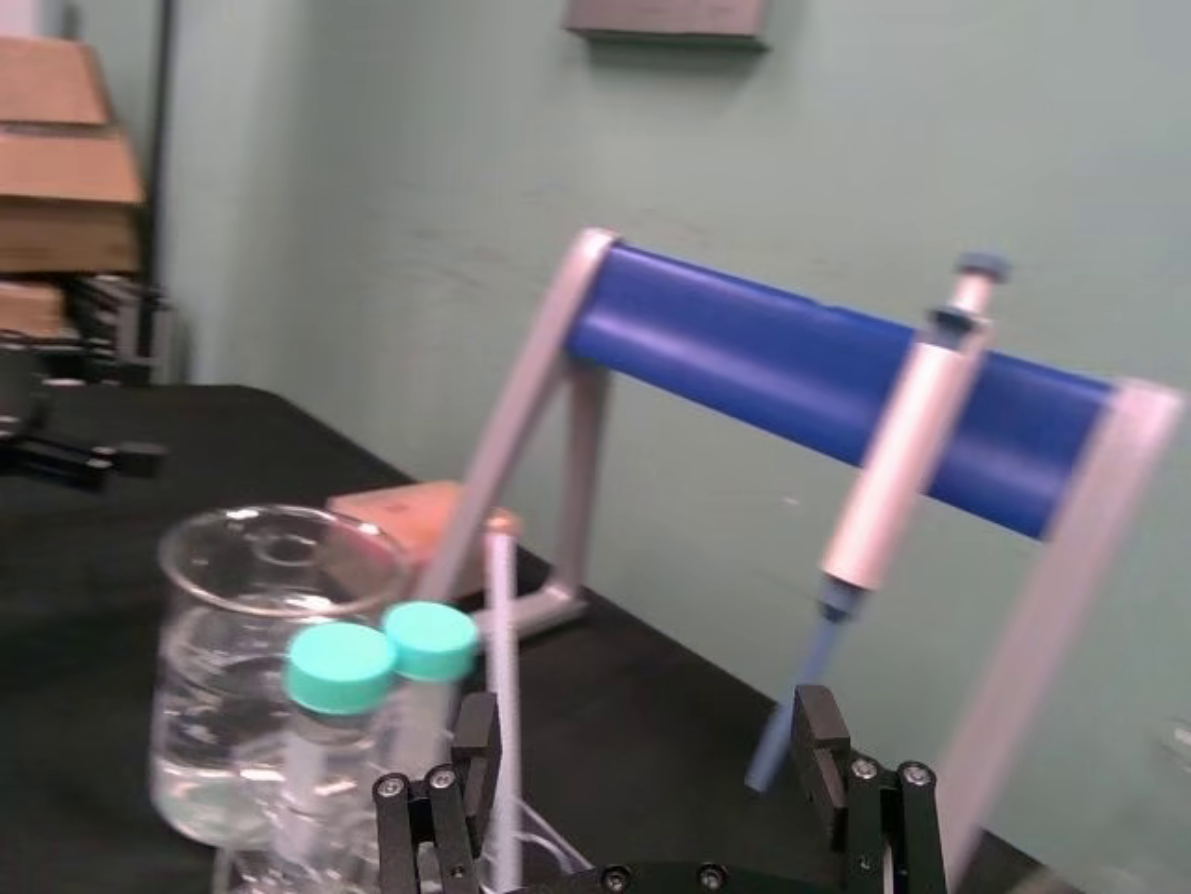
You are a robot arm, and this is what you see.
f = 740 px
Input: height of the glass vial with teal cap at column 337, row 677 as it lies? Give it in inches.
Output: 4.8 inches
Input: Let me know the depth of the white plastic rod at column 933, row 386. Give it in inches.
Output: 11.5 inches
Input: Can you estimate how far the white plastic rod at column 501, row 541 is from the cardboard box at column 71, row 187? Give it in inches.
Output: 70.2 inches
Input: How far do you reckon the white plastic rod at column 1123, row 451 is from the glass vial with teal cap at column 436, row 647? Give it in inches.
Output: 10.6 inches
